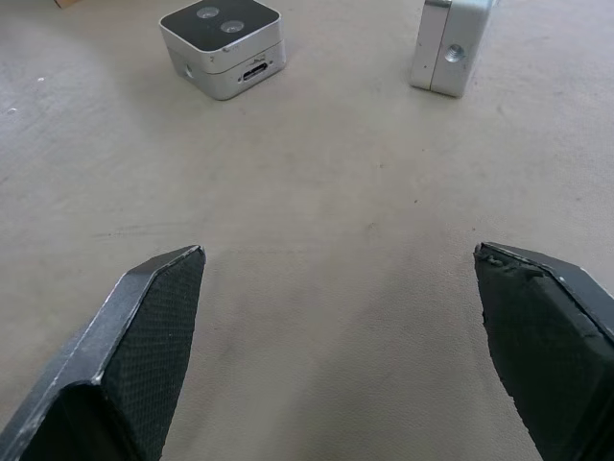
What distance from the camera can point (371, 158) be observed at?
14.4cm

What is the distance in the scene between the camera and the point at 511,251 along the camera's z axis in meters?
0.085

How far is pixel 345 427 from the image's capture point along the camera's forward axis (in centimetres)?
8.9

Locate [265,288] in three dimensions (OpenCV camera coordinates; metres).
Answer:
(-0.011, 0.017, 0.112)

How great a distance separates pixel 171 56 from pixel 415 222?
14.0 centimetres

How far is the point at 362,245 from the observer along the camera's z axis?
4.72 inches

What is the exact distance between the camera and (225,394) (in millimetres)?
95

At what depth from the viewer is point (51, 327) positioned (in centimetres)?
10.7

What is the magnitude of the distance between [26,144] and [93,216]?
0.062 metres

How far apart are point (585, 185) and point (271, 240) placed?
0.365ft

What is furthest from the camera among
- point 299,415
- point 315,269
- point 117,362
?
point 315,269

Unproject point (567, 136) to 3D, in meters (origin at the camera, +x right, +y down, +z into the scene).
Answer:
(0.104, -0.037, 0.148)

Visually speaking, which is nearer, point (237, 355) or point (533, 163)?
point (237, 355)

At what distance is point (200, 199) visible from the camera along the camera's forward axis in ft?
0.440

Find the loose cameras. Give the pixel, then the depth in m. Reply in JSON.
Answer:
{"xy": [224, 45], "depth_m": 0.155}

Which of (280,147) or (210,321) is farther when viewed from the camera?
(280,147)

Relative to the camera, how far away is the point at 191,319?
0.289 feet

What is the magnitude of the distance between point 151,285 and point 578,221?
0.426 ft
